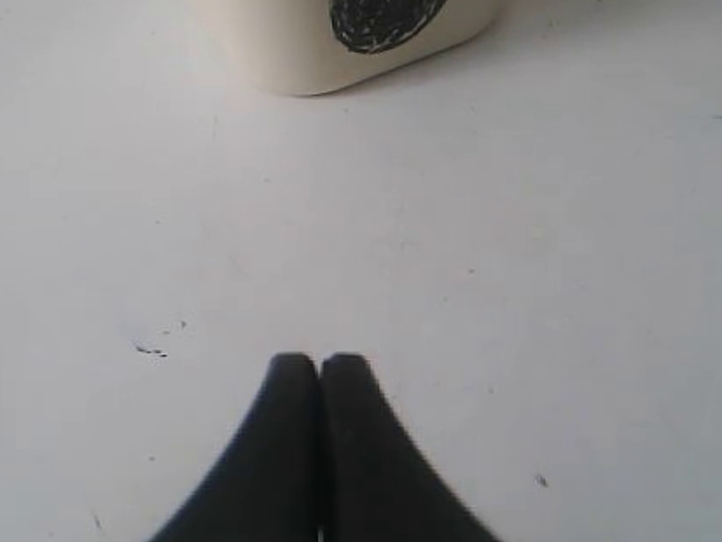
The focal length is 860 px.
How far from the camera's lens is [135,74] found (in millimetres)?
507

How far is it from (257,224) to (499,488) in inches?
6.60

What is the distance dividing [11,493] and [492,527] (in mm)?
163

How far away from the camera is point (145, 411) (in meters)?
0.321

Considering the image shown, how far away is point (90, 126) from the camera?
1.547 feet

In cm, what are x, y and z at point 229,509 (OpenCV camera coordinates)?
(-1.2, 2.2, 8.0)

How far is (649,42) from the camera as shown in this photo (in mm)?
457

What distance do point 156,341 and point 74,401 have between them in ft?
0.125

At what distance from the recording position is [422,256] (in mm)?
364

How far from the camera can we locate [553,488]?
0.917 ft

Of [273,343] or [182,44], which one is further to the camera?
[182,44]

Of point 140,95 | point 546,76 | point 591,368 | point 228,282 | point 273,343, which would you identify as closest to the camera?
point 591,368

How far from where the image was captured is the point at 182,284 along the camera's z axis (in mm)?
369

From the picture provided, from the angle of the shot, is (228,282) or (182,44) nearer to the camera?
(228,282)

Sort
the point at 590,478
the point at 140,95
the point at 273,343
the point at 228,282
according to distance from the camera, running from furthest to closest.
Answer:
the point at 140,95 > the point at 228,282 > the point at 273,343 > the point at 590,478

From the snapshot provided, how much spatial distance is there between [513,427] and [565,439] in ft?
0.055

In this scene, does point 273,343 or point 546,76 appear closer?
point 273,343

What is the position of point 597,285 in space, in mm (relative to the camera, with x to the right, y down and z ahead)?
(90, 5, 340)

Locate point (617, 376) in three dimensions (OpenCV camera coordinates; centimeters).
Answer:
(8.7, 3.5, 30.7)

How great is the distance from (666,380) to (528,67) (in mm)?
211

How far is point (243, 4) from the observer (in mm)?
413

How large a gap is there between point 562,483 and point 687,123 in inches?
7.99

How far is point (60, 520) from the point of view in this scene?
11.49 inches
